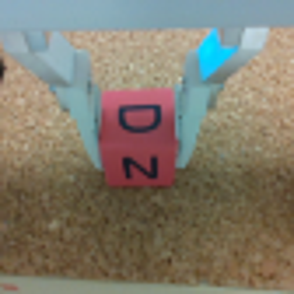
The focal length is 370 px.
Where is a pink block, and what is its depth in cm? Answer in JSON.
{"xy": [141, 141], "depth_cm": 16.4}
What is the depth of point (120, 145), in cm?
16.5
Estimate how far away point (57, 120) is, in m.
0.21
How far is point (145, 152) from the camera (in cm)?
16.8
